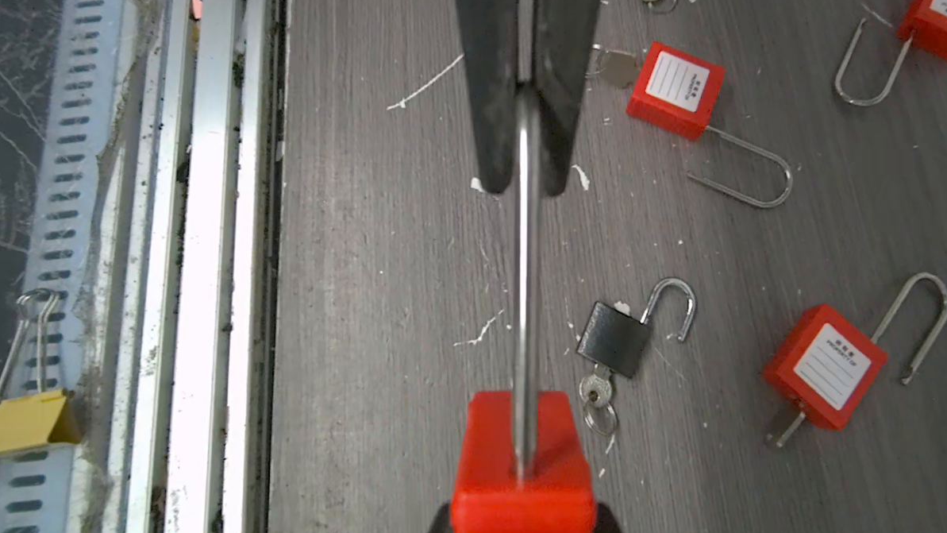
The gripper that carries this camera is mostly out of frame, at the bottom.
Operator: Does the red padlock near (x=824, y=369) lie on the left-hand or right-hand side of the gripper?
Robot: Right.
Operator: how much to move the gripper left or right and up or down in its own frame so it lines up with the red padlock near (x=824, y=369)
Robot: Right: 15.2 centimeters and down: 9.3 centimeters.
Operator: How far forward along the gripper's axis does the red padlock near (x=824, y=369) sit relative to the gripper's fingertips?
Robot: Roughly 14.3 centimeters.
